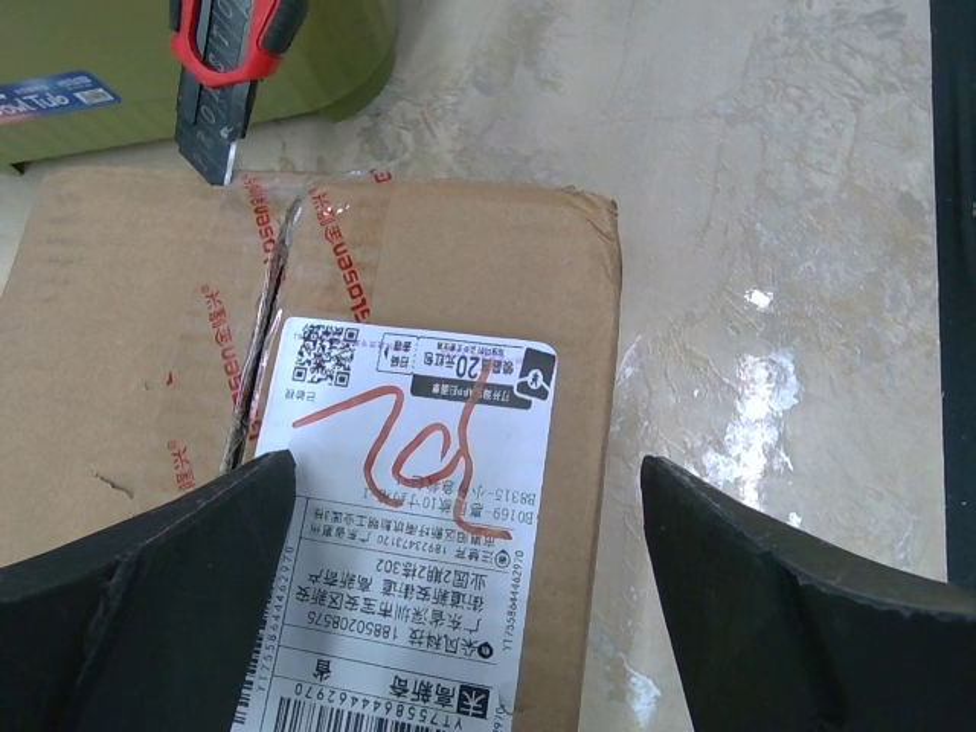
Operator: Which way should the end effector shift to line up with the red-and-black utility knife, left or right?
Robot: left
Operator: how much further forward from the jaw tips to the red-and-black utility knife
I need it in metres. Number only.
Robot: 0.095
